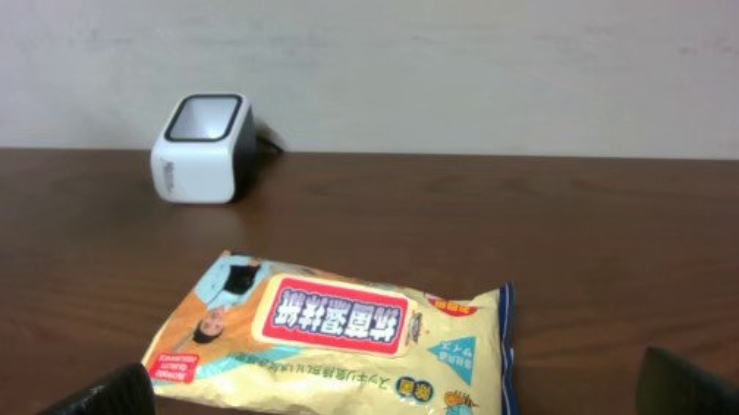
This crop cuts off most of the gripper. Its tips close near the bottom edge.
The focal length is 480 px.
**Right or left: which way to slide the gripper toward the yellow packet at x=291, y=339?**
Left.

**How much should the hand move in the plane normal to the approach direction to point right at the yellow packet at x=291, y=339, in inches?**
2.1 in left; 4.0 in down.

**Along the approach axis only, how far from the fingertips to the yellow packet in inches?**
5.8 in.

